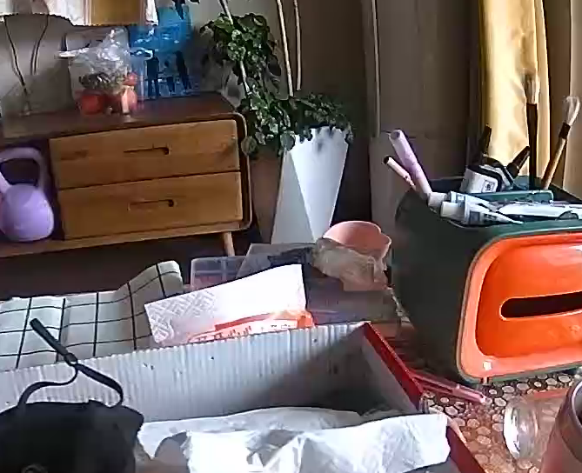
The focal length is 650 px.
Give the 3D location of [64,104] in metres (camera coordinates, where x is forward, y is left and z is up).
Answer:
(1.945, 0.694, 0.434)

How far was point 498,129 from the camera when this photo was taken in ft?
5.163

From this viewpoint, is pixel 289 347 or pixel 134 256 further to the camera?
pixel 134 256

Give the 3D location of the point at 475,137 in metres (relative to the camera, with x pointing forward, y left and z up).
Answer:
(1.678, -0.500, 0.269)

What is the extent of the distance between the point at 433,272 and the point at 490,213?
69 millimetres

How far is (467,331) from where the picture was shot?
497mm

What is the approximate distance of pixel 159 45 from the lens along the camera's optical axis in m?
1.876

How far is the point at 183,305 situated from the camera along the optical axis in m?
0.466

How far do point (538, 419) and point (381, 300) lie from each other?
0.197m

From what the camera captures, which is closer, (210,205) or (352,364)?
(352,364)

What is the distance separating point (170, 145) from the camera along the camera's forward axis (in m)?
1.716

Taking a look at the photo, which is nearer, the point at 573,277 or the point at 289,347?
the point at 289,347

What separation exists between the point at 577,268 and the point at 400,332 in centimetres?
17.6

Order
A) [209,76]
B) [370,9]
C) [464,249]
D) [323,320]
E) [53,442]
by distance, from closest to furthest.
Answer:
[53,442] < [464,249] < [323,320] < [370,9] < [209,76]

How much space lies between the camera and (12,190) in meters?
1.691

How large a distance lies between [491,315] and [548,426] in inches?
3.98

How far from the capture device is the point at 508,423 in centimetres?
46.7

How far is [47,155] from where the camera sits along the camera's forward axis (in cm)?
167.8

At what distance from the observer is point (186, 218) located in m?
1.795

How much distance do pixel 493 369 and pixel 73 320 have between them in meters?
0.417

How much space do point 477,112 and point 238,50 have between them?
674 millimetres

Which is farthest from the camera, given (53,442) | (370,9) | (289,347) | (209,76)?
(209,76)

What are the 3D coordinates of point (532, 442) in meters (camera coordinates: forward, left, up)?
(0.435, -0.183, -0.138)
